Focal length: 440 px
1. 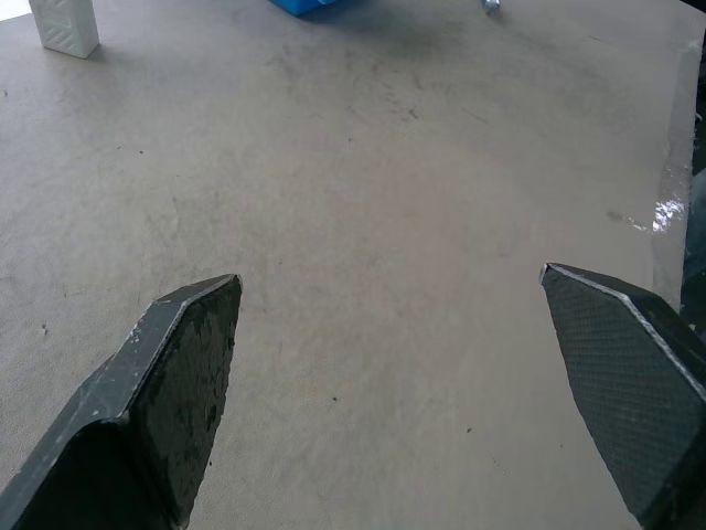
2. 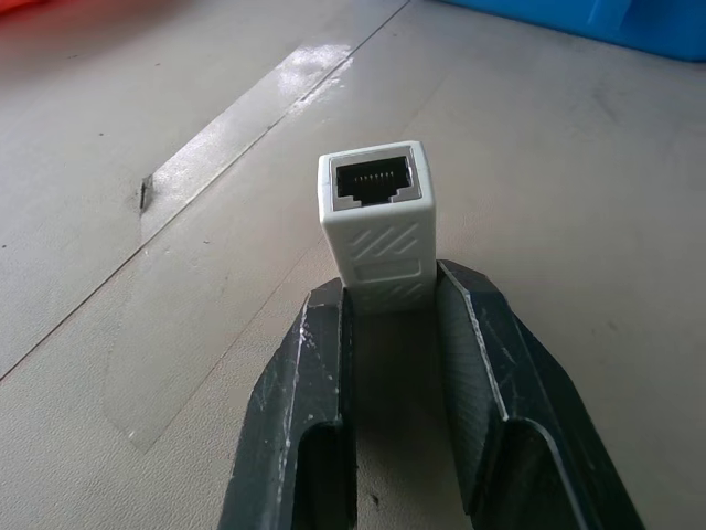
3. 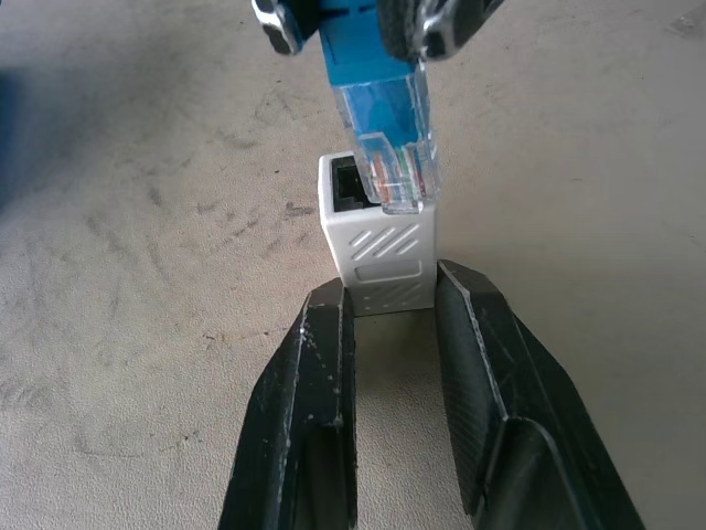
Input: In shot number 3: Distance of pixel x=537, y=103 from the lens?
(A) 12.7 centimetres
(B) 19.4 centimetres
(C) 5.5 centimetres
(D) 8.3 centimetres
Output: A
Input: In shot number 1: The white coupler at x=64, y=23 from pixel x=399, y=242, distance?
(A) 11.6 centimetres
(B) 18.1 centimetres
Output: B
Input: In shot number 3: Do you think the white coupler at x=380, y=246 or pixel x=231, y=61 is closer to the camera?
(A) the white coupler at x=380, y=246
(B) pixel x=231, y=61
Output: A
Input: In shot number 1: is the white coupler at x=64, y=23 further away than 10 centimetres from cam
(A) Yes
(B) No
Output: A
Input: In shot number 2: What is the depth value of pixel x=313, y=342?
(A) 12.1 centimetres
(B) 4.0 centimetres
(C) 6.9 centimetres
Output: C
